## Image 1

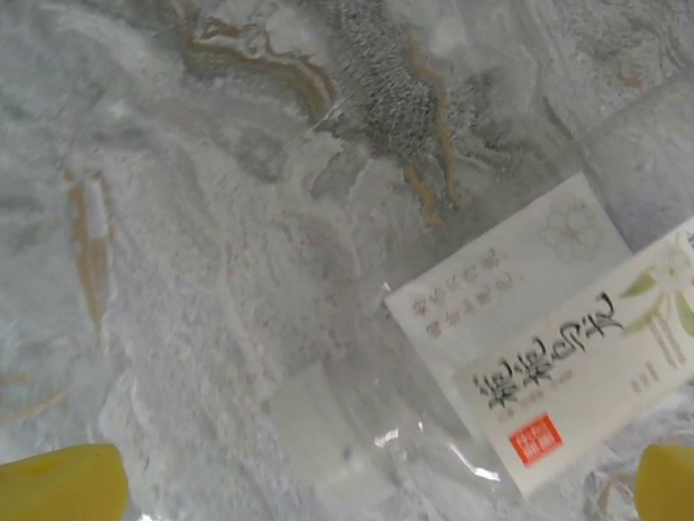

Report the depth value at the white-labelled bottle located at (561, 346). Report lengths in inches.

The camera is 4.7 in from the white-labelled bottle located at (561, 346).

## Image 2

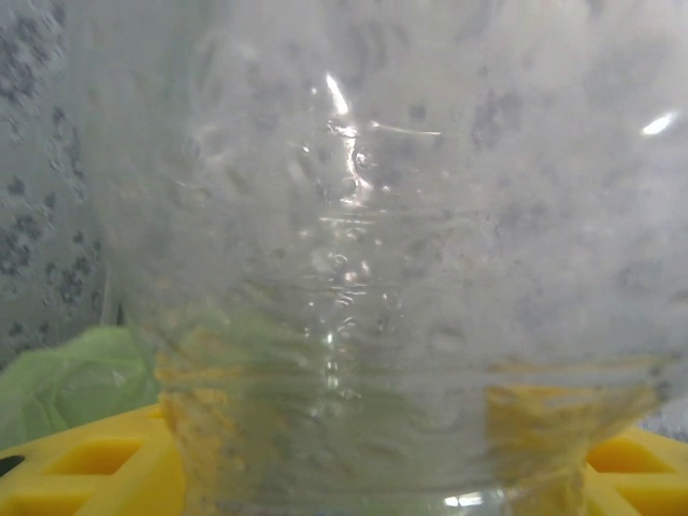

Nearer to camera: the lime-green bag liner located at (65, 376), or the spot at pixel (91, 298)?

Going with the lime-green bag liner located at (65, 376).

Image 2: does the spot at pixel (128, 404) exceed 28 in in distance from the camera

no

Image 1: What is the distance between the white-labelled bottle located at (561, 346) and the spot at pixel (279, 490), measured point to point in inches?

Just about 4.0 in.

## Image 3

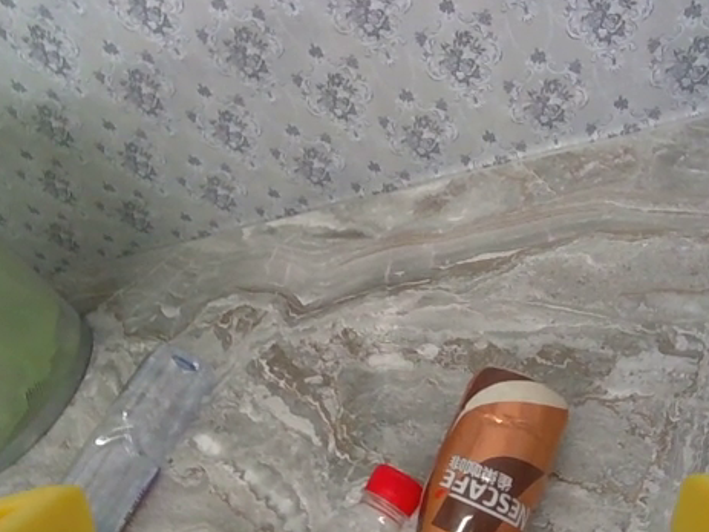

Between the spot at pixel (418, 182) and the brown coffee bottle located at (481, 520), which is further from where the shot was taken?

the spot at pixel (418, 182)

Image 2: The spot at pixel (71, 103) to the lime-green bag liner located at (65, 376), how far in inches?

Approximately 7.2 in.

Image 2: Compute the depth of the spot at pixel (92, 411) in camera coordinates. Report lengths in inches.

Around 10.4 in.

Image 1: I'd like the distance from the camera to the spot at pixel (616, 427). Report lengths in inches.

Roughly 4.7 in from the viewpoint.

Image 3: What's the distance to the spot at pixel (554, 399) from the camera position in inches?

The camera is 12.5 in from the spot at pixel (554, 399).

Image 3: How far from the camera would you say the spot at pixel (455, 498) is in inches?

11.7 in from the camera.

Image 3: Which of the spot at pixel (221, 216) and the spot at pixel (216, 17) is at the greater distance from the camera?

The spot at pixel (221, 216) lies farther out.

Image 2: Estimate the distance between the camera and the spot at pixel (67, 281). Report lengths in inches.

Estimated at 14.5 in.

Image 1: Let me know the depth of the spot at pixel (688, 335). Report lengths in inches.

4.7 in, roughly.

